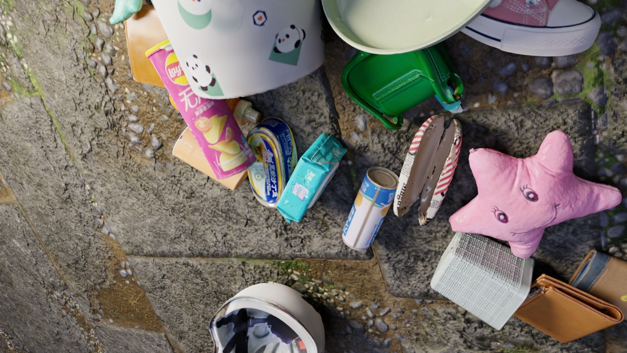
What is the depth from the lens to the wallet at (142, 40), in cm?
74.9
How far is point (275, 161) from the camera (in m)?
0.720
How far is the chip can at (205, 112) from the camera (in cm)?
67.0
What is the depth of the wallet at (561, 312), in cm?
63.2
